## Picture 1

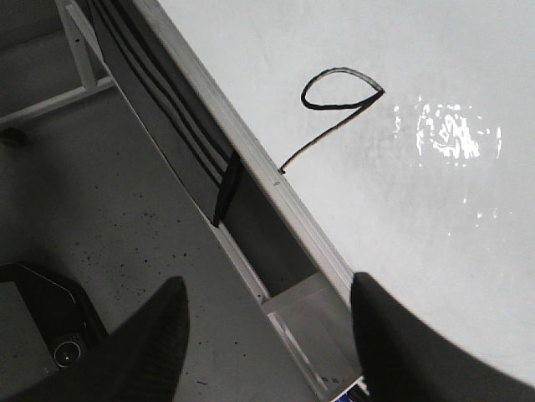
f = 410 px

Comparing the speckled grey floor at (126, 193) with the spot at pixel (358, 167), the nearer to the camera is the spot at pixel (358, 167).
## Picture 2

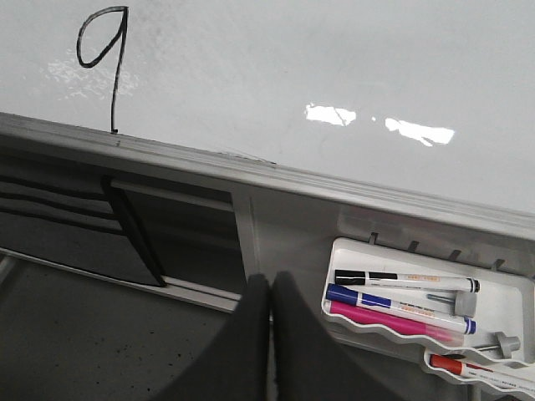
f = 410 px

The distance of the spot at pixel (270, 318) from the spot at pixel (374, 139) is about twenty-three centimetres.
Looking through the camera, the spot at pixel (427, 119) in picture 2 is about twenty-nine centimetres away.
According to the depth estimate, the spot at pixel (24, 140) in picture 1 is one hundred fifteen centimetres from the camera.
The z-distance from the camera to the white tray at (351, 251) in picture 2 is forty-four centimetres.
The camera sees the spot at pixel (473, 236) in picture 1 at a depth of twenty-six centimetres.
